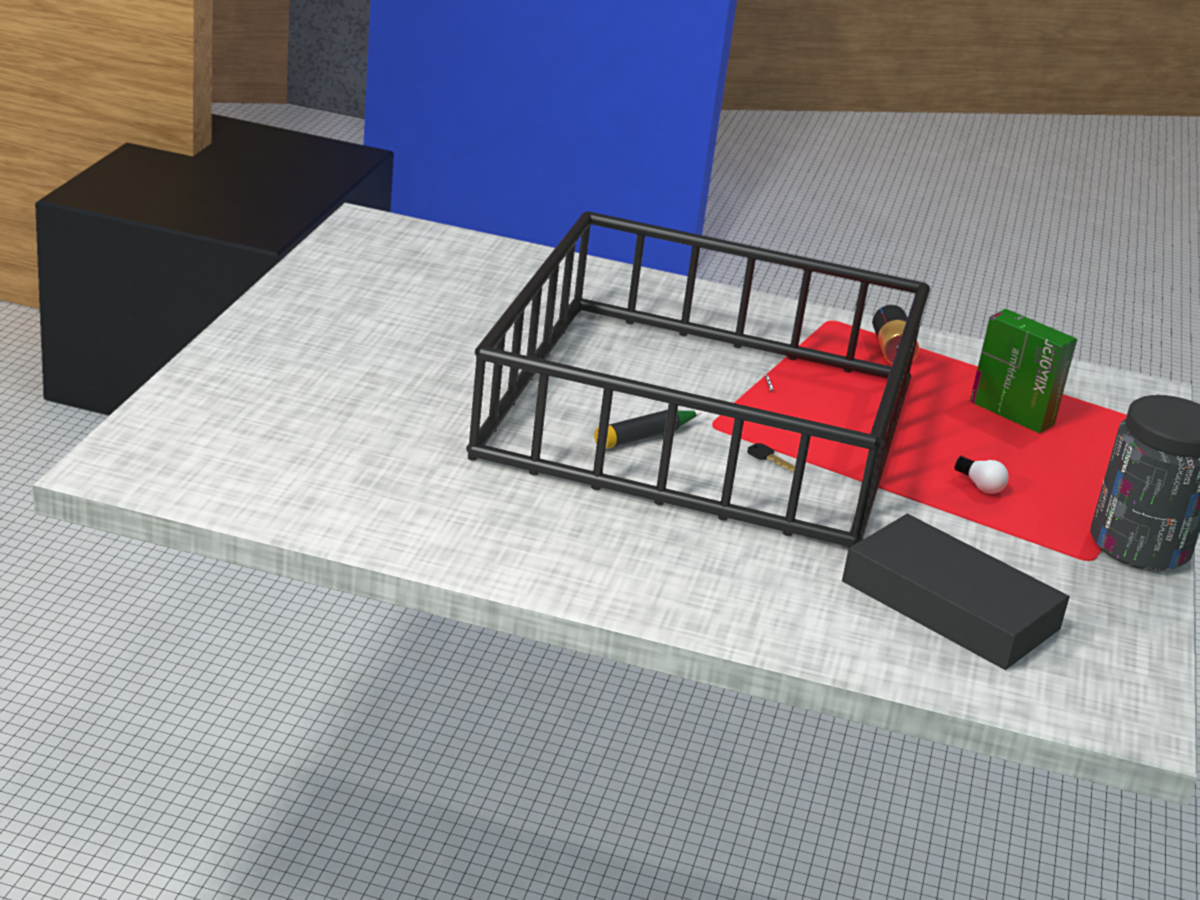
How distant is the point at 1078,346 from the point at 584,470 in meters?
2.088

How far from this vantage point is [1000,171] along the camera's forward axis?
408.9 centimetres

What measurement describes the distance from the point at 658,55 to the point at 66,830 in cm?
174.7

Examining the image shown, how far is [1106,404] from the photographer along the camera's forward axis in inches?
66.76

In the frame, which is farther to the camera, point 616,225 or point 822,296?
point 822,296

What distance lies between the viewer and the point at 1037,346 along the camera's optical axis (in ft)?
5.252

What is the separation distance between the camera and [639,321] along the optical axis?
5.644 feet

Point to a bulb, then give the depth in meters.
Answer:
(984, 473), 1.513 meters

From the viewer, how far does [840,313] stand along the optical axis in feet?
5.912

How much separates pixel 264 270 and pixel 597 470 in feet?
4.063

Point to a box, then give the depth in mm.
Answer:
(955, 590), 1342 mm

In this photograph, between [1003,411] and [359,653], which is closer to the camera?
[1003,411]

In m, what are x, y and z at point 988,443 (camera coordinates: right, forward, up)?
(0.332, 1.602, 0.006)

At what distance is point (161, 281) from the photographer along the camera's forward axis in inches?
103.47

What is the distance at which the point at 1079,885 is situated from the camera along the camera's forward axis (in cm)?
210.8

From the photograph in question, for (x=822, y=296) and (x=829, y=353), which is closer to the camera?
(x=829, y=353)

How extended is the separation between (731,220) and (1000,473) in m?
2.220

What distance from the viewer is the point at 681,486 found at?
1.487 m

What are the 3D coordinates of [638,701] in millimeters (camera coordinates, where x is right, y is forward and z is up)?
(47, 2311, -310)
